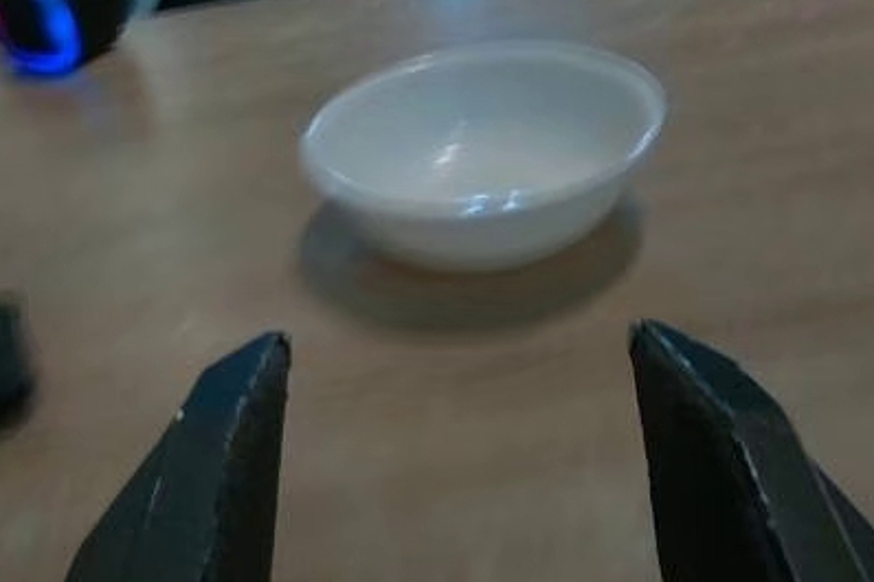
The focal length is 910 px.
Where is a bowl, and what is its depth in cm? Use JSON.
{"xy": [482, 150], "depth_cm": 42.1}
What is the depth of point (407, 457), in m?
0.288
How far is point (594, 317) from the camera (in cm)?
33.0
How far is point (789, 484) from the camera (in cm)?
7.5
